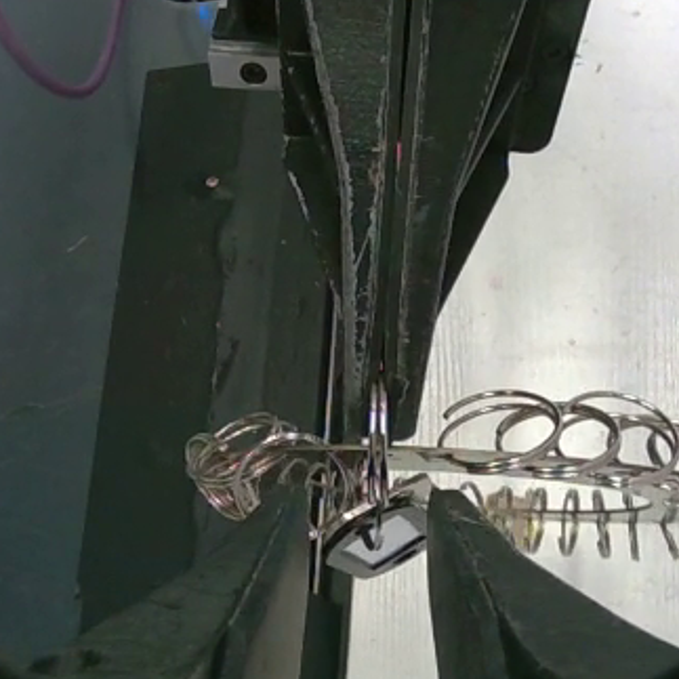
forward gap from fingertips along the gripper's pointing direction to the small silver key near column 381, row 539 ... 0.5cm.
